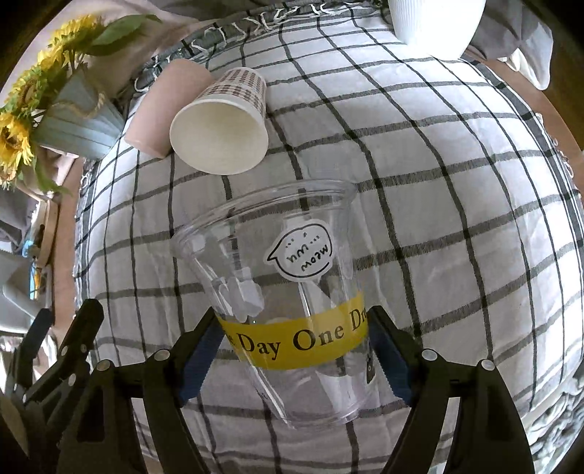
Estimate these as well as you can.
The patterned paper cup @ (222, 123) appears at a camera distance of 12.9cm.
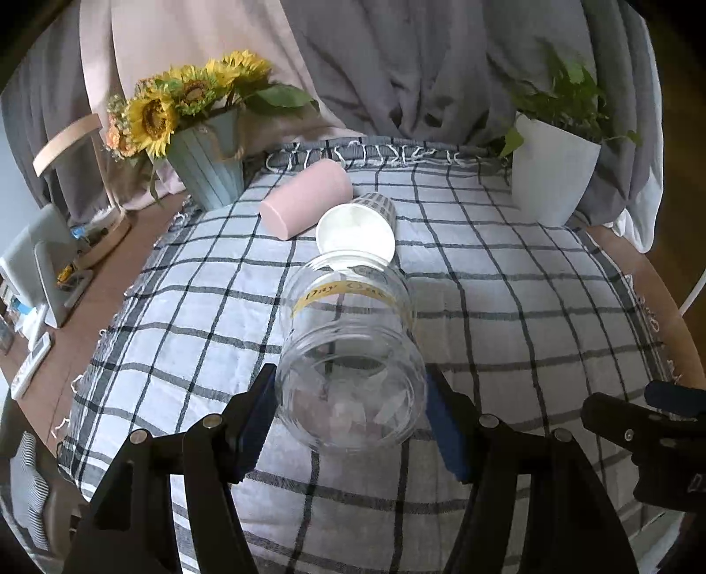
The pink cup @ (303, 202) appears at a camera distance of 30.3cm.
